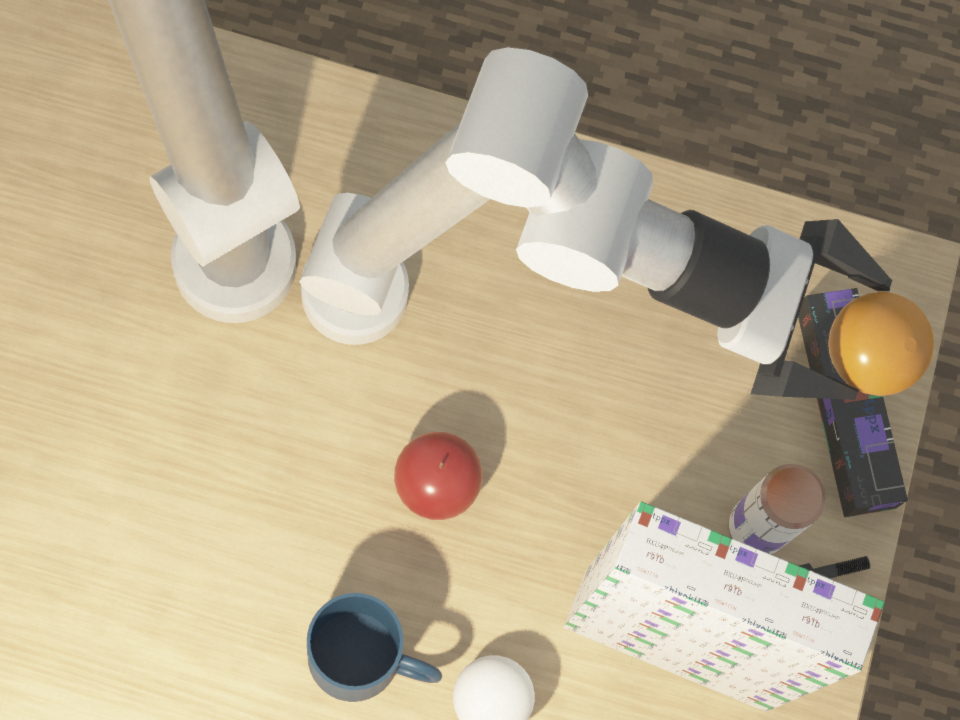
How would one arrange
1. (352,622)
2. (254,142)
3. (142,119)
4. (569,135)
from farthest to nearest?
(142,119)
(352,622)
(254,142)
(569,135)

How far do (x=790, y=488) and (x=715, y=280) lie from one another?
306 millimetres

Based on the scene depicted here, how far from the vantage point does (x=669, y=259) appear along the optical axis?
1263 millimetres

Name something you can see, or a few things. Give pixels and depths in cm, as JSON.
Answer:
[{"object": "can", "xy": [778, 508], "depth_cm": 151.4}]

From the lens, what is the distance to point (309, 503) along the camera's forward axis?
5.319ft

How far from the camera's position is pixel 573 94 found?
3.973 feet

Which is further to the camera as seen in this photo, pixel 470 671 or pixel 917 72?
pixel 917 72

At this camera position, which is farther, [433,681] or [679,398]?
[679,398]

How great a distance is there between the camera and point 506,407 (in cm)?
165.8

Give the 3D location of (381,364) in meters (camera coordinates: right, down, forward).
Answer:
(-0.086, 0.004, 1.660)

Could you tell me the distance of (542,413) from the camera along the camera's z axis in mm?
1659

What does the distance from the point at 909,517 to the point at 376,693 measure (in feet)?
4.024

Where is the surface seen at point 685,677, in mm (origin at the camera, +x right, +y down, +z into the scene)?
(173, 267, 1601)

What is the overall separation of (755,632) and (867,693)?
49.26 inches

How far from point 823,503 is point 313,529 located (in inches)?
16.82

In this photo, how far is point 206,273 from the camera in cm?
162.0

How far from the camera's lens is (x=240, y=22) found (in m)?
2.711

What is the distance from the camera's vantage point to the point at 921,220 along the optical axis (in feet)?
8.891
